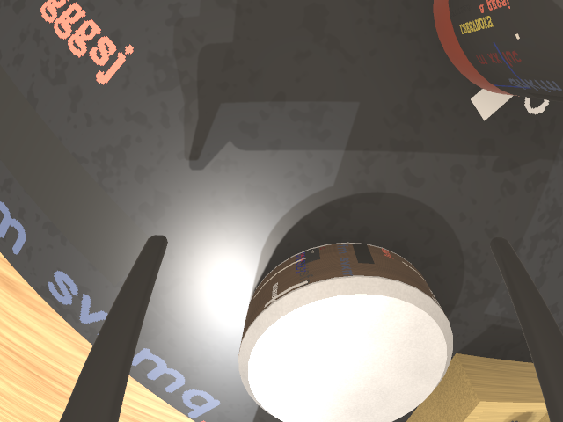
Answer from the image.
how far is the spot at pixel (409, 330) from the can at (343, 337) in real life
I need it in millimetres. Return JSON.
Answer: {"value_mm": 24}
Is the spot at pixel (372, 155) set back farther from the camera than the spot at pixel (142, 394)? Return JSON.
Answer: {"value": false}
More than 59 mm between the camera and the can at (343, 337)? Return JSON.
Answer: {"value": true}
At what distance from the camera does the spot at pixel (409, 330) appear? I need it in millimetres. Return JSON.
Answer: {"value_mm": 116}
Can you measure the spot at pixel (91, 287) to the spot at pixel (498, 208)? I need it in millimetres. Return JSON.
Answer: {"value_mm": 192}
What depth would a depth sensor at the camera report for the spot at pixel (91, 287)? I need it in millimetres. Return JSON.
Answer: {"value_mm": 158}
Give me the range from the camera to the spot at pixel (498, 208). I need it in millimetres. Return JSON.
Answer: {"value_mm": 135}
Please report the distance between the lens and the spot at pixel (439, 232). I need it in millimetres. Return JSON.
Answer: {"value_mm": 140}
